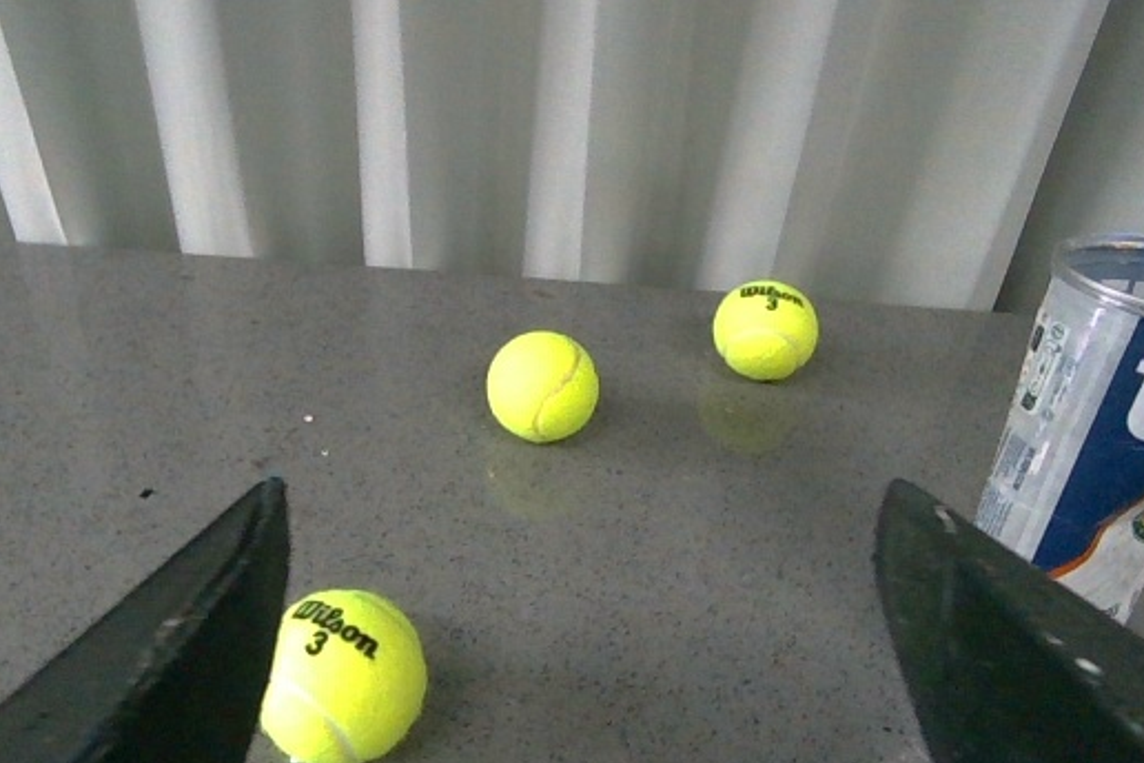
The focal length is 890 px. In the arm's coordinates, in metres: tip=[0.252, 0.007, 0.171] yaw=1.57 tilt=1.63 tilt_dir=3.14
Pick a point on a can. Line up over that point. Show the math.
Can: pixel (1118, 429)
Where the gripper would land: below the image
Error right in the image ~ 0.215 m
Error up in the image ~ 0.177 m
Image right, in the arm's axes = (cos(yaw), sin(yaw)) = (cos(1.57), sin(1.57)) = (0.001, 1.000)
Image up, in the arm's axes = (-sin(yaw), cos(yaw)) = (-1.000, 0.001)
Move = error right * image right + error up * image up = 0.215 * (0.001, 1.000) + 0.177 * (-1.000, 0.001) = (-0.177, 0.215) m
Goal = tip + move = (0.252, 0.007) + (-0.177, 0.215) = (0.075, 0.222) m
Length of the move = sqrt((-0.177)**2 + 0.215**2) = 0.278 m
Lined up to begin with (within 0.02 m)? 0.278 >= 0.02, so no
